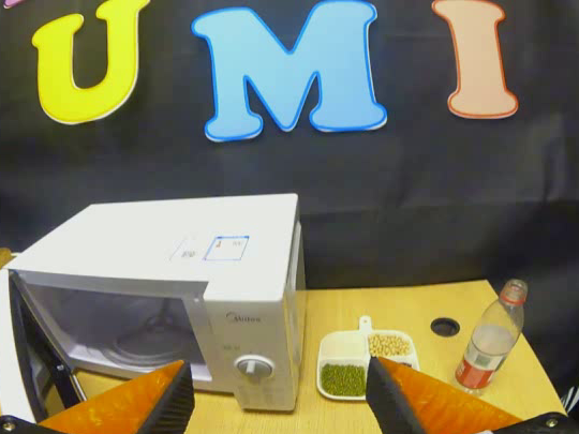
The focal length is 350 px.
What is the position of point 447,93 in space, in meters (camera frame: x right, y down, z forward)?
(0.281, -0.247, 0.520)

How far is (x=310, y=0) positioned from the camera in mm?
482

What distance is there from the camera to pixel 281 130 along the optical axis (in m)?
0.569

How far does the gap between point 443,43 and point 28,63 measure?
0.850 meters

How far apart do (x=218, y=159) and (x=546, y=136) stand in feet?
2.104

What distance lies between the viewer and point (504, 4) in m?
0.432

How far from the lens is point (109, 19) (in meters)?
0.495

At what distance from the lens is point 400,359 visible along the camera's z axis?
46.0cm

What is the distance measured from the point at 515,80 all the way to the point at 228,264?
616 mm

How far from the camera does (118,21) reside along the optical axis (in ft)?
1.632

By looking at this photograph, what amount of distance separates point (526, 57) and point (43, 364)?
1.056m

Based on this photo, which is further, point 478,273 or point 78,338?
point 478,273

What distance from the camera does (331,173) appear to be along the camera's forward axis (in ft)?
1.936

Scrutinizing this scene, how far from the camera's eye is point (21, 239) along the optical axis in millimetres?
672

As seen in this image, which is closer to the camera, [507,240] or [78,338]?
[78,338]

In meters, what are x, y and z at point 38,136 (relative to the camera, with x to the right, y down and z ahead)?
(-0.548, -0.204, 0.579)

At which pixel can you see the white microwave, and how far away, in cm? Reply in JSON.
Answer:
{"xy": [190, 278], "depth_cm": 32.8}

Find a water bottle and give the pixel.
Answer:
(490, 350)

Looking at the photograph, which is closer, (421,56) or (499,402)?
(499,402)
